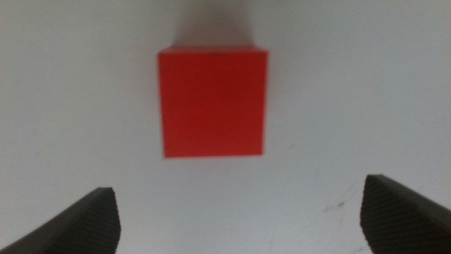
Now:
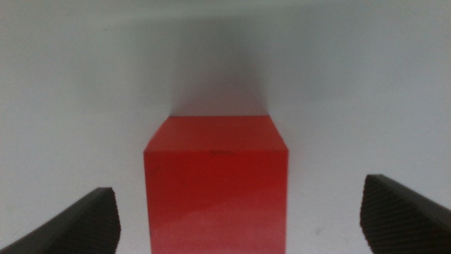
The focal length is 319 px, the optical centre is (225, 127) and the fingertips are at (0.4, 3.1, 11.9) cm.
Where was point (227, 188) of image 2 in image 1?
[220, 84]
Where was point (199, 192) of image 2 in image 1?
[199, 88]
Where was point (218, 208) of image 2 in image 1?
[213, 104]
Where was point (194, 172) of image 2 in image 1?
[195, 71]
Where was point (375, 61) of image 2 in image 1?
out of view
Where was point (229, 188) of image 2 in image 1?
[221, 85]
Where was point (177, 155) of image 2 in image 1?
[182, 56]
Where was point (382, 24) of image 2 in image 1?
out of view
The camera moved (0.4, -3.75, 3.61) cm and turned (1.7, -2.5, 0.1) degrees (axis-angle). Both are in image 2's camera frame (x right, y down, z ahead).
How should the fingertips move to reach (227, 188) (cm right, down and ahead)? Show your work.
In image 1: (220, 84)
Lens distortion: small
With the camera's turn undone = (220, 84) rotated by (-1.7, 2.5, -0.1) degrees = (234, 94)
Parallax in y = 94 - 188 = -94 px
Pixels from centre = 94 - 127 = -33 px
Depth = (focal length × move down - pixels from centre × move ahead) / parallax = (319 × (-3.75) - (-33) × 3.61) / (-94) = (-1196.25 - (-119.13)) / (-94) = -1077.12 / (-94) = 11.5 cm
Right of the camera = (x - centre x) × depth / focal length = (227 - 225) × 11.5 / 319 = 0.1 cm
Down from the camera = (y - centre y) × depth / focal length = (188 - 127) × 11.5 / 319 = 2.2 cm
Offset = (right, down, depth) - fingertips = (0.1, 2.2, 11.5) - (0.4, 3.1, 11.9) = (-0.3, -0.9, -0.4) cm
Between the fingers? maybe
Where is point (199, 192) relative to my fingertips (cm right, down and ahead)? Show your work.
In image 1: (199, 88)
Lens distortion: small
With the camera's turn undone = (199, 88) rotated by (-1.7, 2.5, -0.1) degrees = (213, 98)
Parallax in y = 98 - 192 = -94 px
Pixels from centre = 98 - 127 = -29 px
Depth = (focal length × move down - pixels from centre × move ahead) / parallax = (319 × (-3.75) - (-29) × 3.61) / (-94) = (-1196.25 - (-104.69)) / (-94) = -1091.56 / (-94) = 11.6 cm
Right of the camera = (x - centre x) × depth / focal length = (199 - 225) × 11.6 / 319 = -0.9 cm
Down from the camera = (y - centre y) × depth / focal length = (192 - 127) × 11.6 / 319 = 2.4 cm
Offset = (right, down, depth) - fingertips = (-0.9, 2.4, 11.6) - (0.4, 3.1, 11.9) = (-1.3, -0.7, -0.3) cm
Between the fingers? yes
